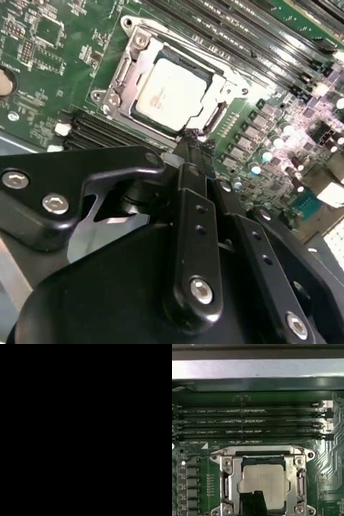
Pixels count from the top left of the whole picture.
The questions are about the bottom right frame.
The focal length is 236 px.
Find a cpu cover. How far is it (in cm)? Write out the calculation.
Pixel: (230, 476)
Endpoints: (220, 485), (306, 484)
Size in the image = √((306 − 220)² + (485 − 484)²) = 86 px
True size ≈ 8.2 cm
Depth = focal length × true size ÷ size in the image = 236 × 8.2 ÷ 86 = 22.5 cm
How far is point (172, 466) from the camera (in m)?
0.227
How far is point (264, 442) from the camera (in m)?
0.228
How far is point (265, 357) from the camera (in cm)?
8.1
